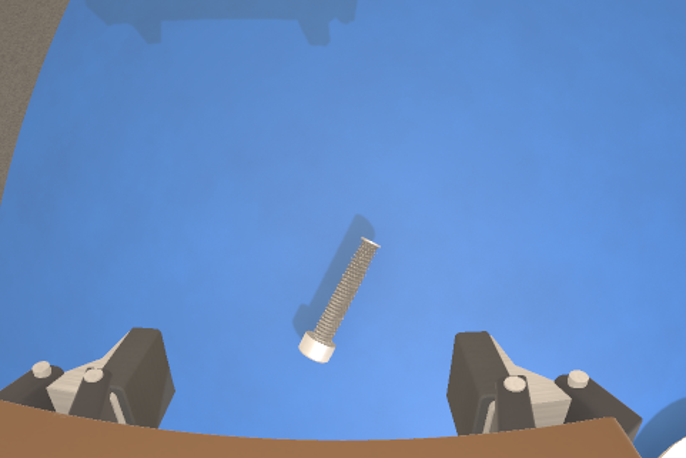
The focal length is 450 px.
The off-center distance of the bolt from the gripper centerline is 0.006 metres right.
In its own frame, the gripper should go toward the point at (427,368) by 0.056 metres right and 0.087 metres down.
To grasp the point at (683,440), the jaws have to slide right.
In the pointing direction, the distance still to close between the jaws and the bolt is 0.122 metres.
